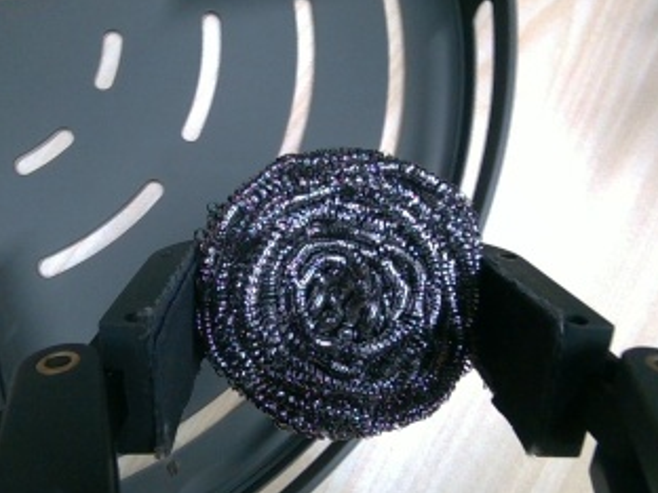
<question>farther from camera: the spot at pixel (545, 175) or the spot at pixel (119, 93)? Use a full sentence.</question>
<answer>Comparing the spot at pixel (545, 175) with the spot at pixel (119, 93), the object at greater depth is the spot at pixel (545, 175).</answer>
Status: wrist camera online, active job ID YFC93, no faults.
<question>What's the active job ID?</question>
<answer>The active job ID is YFC93.</answer>
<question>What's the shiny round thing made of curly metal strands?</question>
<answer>It's a metal scouring pad.</answer>
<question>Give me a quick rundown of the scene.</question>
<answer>A black two-jaw gripper has a round, coiled metal scouring pad between its fingers. Behind it is a dark grey rack or tray with curved slots, sitting on a light wood-grain surface.</answer>
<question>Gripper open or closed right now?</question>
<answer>It's partly open, with the jaws closed around an object between them.</answer>
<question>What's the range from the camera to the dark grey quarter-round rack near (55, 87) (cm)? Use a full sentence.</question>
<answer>The dark grey quarter-round rack near (55, 87) appears at a camera distance of 17.5 cm.</answer>
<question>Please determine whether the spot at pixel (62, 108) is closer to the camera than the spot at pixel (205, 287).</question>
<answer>no</answer>
